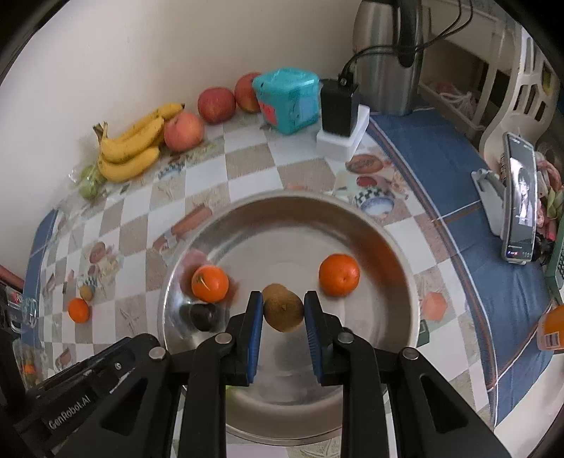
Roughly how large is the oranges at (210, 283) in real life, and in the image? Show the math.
Real size: about 3.7 cm
Opposite edges: (210, 264), (210, 303)
Apparent size = 303 - 264 = 39 px
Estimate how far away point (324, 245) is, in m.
0.214
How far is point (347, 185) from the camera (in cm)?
24.4
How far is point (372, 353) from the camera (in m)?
0.068
